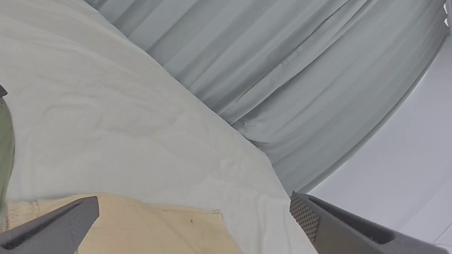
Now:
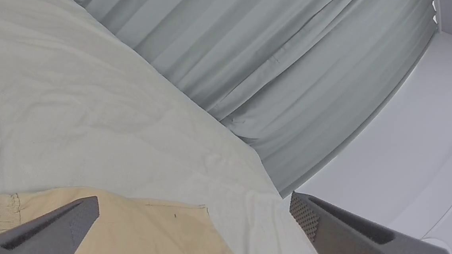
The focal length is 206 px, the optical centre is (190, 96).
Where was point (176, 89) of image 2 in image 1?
[189, 92]
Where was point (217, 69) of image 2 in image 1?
[229, 72]
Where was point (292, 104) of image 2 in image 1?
[304, 108]
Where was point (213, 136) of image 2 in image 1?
[226, 140]
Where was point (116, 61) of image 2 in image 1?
[130, 63]
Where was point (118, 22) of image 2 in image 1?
[131, 25]
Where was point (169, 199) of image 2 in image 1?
[184, 204]
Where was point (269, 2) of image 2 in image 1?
[282, 6]
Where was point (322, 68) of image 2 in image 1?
[335, 72]
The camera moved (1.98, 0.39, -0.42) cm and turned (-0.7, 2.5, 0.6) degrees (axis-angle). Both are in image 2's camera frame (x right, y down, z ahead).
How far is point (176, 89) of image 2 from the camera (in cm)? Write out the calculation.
In image 1: (189, 92)
Lens distortion: small
With the camera's turn undone = (189, 92) rotated by (0.7, -2.5, -0.6) degrees = (180, 90)
Shift in x = 180 - 176 = 4 px, too small to triangulate
Depth by eye ~ 121.8 cm
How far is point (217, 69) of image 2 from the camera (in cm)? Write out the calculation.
In image 1: (229, 72)
Lens distortion: small
With the camera's turn undone = (229, 72) rotated by (0.7, -2.5, -0.6) degrees = (220, 69)
Shift in x = 220 - 217 = 3 px, too small to triangulate
Depth by eye ~ 127.5 cm
